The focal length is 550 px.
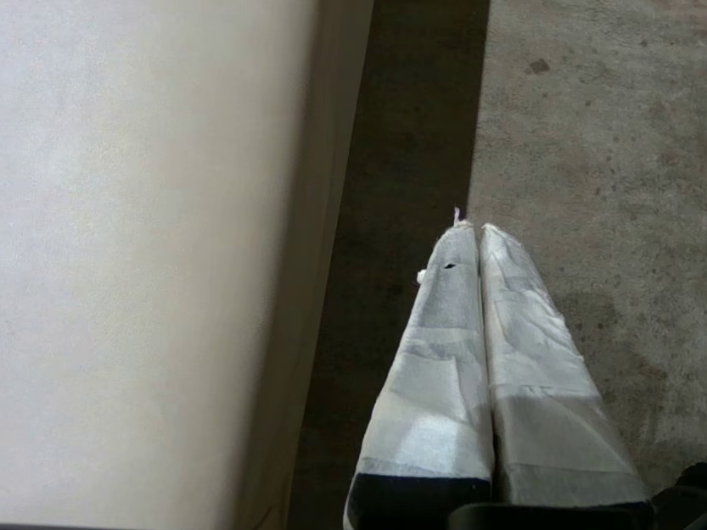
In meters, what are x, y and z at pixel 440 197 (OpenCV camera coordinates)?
(0.105, -0.079, 0.645)

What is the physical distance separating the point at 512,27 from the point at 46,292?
23.67 inches

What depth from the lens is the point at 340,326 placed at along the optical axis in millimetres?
630

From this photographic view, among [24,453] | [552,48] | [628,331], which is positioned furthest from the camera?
[552,48]

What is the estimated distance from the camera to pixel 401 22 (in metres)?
0.685

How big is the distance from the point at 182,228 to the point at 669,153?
0.586 m

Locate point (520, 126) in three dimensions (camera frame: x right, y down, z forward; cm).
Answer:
(20.4, -16.8, 65.1)

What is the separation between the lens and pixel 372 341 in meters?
0.624

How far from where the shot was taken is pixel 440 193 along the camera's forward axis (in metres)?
0.645

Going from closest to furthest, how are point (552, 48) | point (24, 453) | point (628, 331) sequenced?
point (24, 453), point (628, 331), point (552, 48)

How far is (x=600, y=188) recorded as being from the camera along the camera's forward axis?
0.630 m

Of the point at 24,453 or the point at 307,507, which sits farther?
the point at 307,507

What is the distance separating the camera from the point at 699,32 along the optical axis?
2.134ft

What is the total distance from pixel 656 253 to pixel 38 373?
23.98 inches

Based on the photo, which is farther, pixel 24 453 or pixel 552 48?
pixel 552 48

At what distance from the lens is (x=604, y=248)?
0.618m

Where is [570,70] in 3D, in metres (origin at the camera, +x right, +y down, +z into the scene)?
(0.271, -0.242, 0.657)

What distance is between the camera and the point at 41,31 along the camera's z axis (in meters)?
0.323

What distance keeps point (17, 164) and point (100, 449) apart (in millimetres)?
155

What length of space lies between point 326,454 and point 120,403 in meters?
0.353

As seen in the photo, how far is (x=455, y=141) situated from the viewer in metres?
0.654

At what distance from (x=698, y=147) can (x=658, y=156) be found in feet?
0.174

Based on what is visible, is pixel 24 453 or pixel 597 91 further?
pixel 597 91
